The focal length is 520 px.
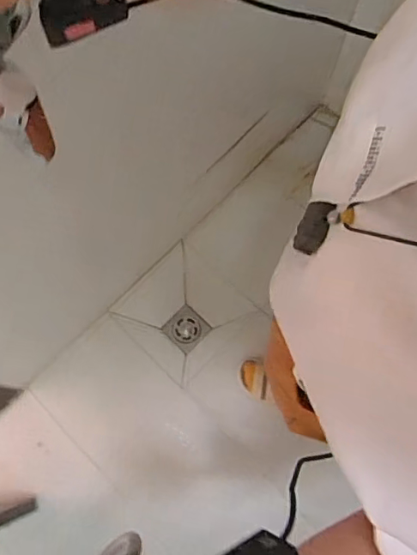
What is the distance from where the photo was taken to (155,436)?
1485mm

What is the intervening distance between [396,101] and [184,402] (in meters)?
1.311

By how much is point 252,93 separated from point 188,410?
97.3 cm

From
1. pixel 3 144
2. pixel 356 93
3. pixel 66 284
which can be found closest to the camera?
pixel 356 93

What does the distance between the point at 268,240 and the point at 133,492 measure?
2.816ft

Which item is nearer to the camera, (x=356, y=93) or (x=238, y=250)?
(x=356, y=93)

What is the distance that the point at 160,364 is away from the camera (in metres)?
1.518

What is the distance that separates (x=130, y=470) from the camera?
4.733ft

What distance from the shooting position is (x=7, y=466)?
134.1 centimetres

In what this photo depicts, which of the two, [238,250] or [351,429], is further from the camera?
[238,250]

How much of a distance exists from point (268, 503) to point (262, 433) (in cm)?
19.0

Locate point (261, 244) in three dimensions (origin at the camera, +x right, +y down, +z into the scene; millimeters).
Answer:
(161, -101, 1661)

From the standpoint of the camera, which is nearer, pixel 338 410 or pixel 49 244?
pixel 338 410

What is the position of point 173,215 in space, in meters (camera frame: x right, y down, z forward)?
(-0.110, -0.188, 1.586)

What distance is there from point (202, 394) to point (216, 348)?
0.457 ft

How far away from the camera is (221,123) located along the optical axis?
1.610 meters

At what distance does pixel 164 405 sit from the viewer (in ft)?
4.930

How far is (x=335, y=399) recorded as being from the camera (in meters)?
0.350

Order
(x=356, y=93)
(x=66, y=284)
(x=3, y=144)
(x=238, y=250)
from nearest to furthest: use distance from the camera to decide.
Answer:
(x=356, y=93) < (x=3, y=144) < (x=66, y=284) < (x=238, y=250)

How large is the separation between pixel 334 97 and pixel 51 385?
123.9 cm

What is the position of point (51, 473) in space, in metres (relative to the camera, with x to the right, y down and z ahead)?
(-0.434, 0.542, 1.374)

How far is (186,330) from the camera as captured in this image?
1.540 m

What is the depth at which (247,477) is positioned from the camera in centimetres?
147.2
